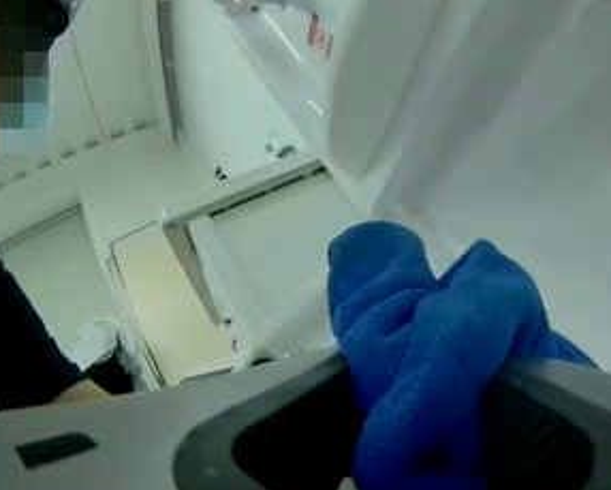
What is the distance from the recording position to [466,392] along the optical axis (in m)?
0.08

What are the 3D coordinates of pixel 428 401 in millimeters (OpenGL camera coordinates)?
(31, -44, -81)

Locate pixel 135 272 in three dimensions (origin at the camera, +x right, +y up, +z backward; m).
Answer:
(-1.095, -0.192, -2.114)

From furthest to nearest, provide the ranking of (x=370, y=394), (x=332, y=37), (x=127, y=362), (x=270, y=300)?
(x=127, y=362), (x=270, y=300), (x=332, y=37), (x=370, y=394)

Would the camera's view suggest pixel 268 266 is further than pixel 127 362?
No

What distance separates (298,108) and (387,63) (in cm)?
19.1

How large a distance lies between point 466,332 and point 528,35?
0.16m

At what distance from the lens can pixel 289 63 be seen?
340 millimetres

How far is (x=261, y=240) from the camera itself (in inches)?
31.37

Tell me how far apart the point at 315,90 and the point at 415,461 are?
330 mm

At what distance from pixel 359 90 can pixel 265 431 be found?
182 mm

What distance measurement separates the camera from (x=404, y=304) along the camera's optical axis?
0.317 feet

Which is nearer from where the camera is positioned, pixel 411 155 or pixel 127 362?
pixel 411 155

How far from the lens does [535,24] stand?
0.372ft

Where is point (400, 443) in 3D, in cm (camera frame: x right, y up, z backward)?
(2.3, -5.6, -8.2)

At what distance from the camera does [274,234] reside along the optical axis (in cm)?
81.0

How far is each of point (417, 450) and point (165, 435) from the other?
6.4 centimetres

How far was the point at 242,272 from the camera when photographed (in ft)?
2.45

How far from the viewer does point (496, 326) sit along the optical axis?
83 millimetres

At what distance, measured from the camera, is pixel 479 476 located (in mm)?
84

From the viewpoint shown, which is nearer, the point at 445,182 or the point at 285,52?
the point at 445,182

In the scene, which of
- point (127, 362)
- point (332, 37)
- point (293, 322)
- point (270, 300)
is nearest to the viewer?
point (332, 37)

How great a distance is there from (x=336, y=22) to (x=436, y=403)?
0.30m
